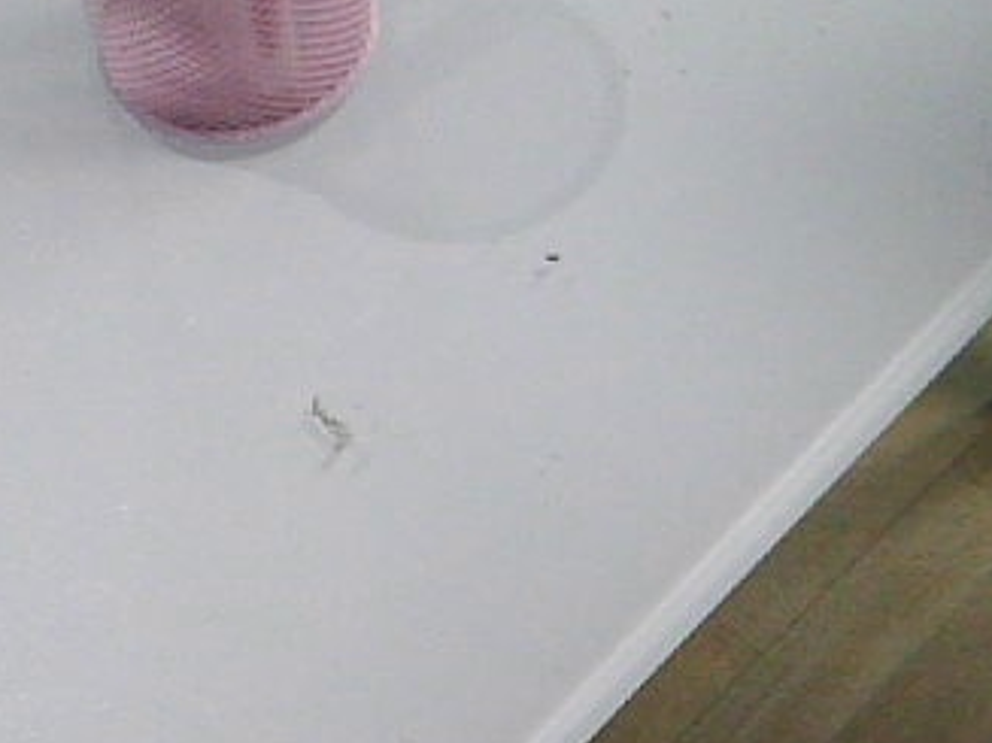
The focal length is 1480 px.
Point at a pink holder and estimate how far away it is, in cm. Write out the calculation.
Pixel: (232, 28)
Endpoints: (95, 34), (374, 34)
Size in the image = 374 - 95 = 279 px
True size ≈ 7.6 cm
Distance = focal length × true size / size in the image = 1480 × 7.6 / 279 = 40.3 cm
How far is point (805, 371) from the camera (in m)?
0.370
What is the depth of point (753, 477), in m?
0.360
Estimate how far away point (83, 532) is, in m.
0.370
